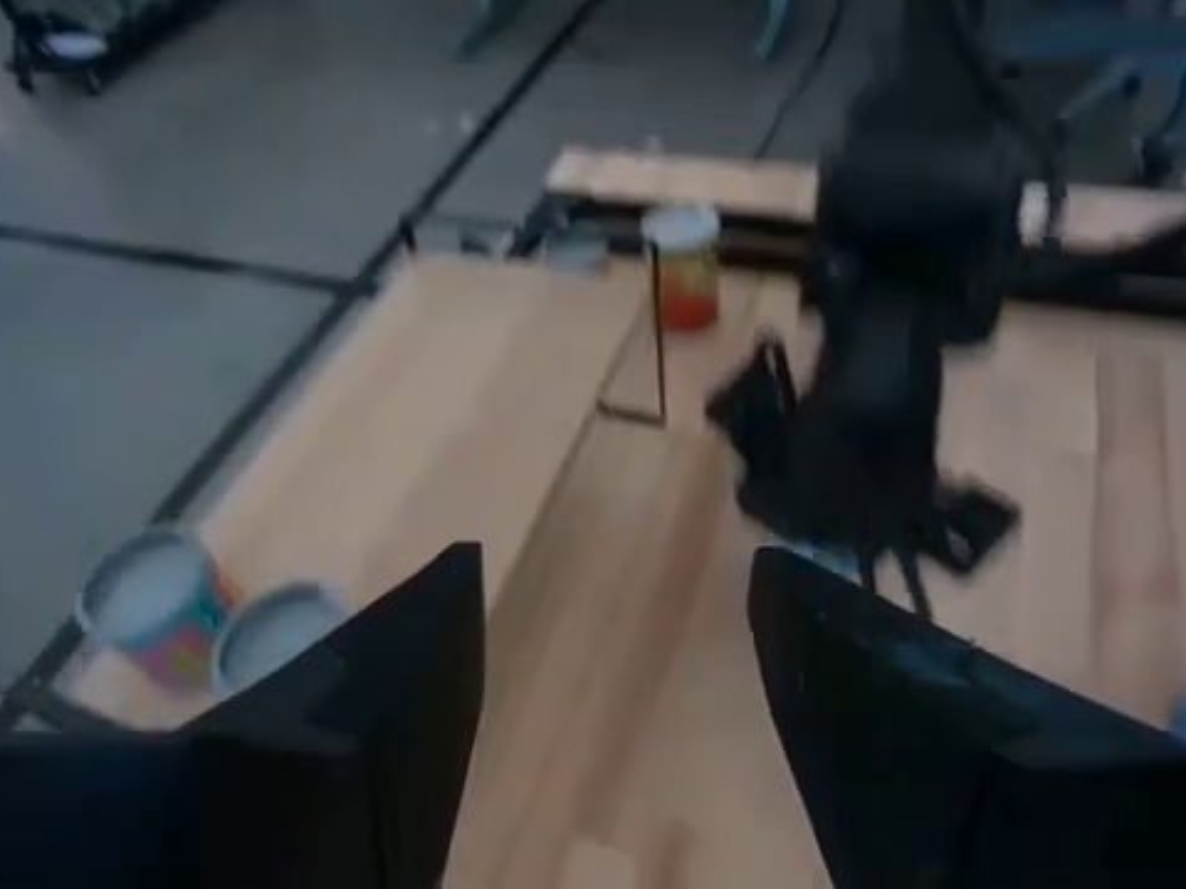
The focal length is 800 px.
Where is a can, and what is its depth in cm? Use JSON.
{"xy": [156, 596], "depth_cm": 38.6}
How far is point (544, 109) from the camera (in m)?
2.949
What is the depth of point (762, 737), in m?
0.500
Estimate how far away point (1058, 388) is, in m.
0.647
